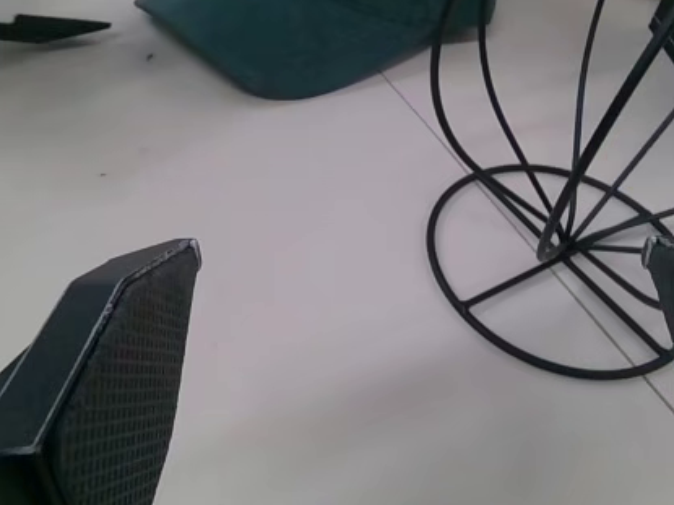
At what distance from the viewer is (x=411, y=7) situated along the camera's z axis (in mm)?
396

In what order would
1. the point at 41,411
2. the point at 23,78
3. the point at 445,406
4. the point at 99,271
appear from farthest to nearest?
1. the point at 23,78
2. the point at 445,406
3. the point at 99,271
4. the point at 41,411

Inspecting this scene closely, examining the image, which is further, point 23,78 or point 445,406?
point 23,78

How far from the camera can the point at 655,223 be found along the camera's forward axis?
1.042 feet

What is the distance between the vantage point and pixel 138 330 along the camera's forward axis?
2.99 inches

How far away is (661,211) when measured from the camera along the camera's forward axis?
0.32m

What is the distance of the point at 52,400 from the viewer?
0.200 feet

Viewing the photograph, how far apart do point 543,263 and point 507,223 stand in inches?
1.09

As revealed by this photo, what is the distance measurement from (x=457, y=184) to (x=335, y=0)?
15.5 cm

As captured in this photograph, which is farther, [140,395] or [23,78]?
[23,78]

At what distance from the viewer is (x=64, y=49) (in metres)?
0.36

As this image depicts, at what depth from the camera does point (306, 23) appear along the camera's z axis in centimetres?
38.1

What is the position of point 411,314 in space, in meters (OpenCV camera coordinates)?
(0.032, 0.026, 0.273)

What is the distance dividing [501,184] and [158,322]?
26.8 cm

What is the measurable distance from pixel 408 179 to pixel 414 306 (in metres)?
0.08

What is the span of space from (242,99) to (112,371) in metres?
0.30

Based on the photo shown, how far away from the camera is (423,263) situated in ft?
0.96

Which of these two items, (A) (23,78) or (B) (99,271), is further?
(A) (23,78)

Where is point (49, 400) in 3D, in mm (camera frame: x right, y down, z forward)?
(-27, 14, 61)

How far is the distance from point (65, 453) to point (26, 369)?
0.033ft

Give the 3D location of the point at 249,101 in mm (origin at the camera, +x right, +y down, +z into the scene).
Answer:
(-49, -84, 354)

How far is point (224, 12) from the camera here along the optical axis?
38.1 cm

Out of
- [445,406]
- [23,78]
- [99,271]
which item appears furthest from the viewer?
[23,78]
